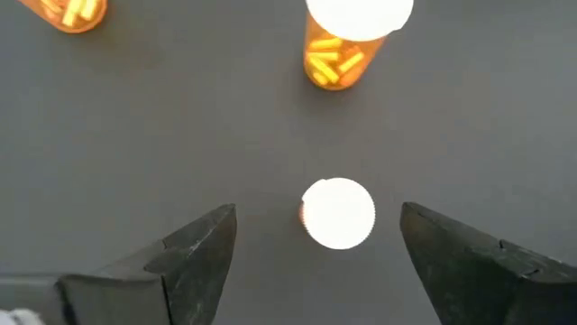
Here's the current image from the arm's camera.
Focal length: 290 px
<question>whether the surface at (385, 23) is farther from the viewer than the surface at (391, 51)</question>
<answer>no</answer>
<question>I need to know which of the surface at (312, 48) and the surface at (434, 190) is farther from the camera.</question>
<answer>surface at (434, 190)</answer>
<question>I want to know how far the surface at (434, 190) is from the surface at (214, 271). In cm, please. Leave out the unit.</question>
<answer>14.6</answer>
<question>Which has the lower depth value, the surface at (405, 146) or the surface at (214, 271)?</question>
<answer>surface at (214, 271)</answer>
